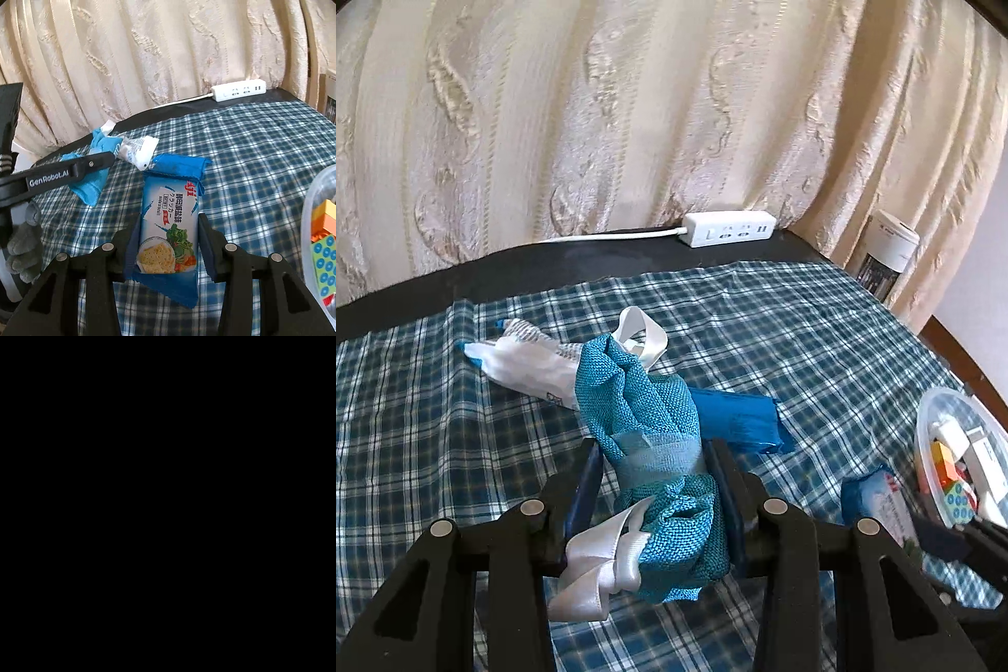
1. how far is the white plastic packet at <523, 365> from the white power strip at <729, 228> in real life
About 38 cm apart.
2. What distance separates the white cylinder at <887, 254> from the camera?
Estimated at 56 cm.
3. So how far away from us is the teal knit pouch at <650, 414> in this picture?
Maybe 11 cm.
4. At what distance from the camera does the white plastic packet at <523, 365> appear?
About 20 cm from the camera.
